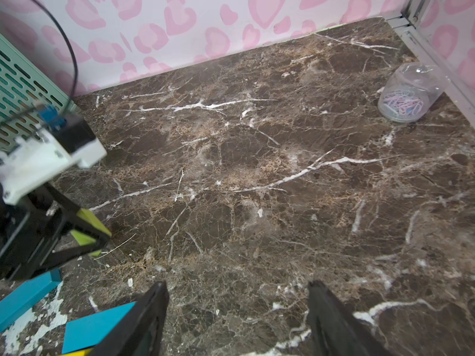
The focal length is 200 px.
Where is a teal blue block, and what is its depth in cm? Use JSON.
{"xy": [35, 288], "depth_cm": 26.8}
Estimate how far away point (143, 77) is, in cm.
46.4
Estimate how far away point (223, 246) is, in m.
0.257
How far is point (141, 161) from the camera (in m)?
0.348
